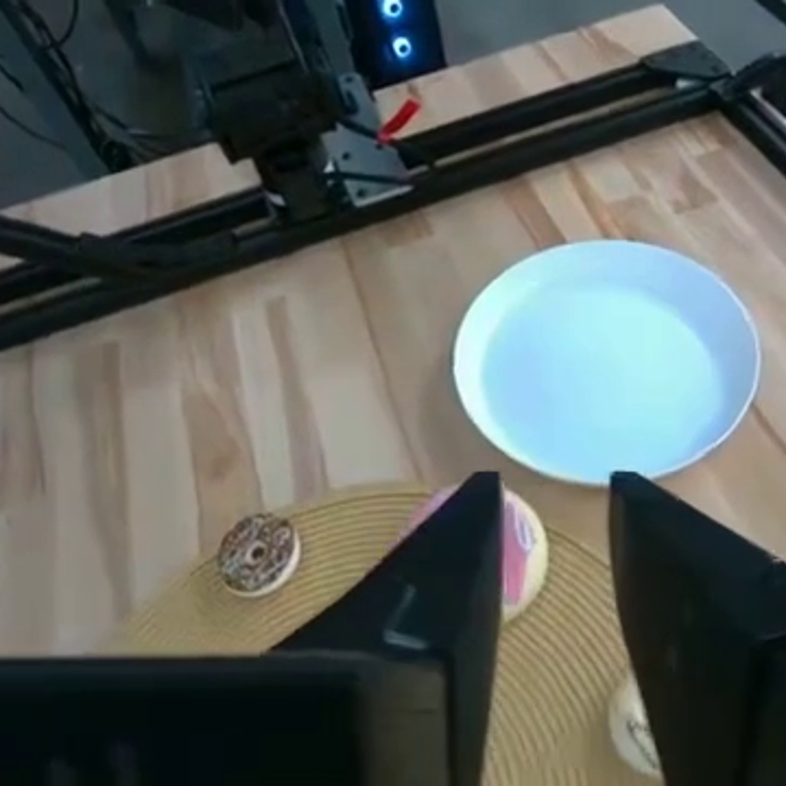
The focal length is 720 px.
Which of the two, the chocolate-iced donut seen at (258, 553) or the white plate seen at (608, 350), is longer in real life? Return JSON.
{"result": "white plate"}
To put the chocolate-iced donut where the white plate seen at (608, 350) is, should it go right or left in the photo? Return JSON.
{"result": "right"}
For moving the chocolate-iced donut to the white plate seen at (608, 350), state the direction in the image: up or down. Return JSON.
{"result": "up"}
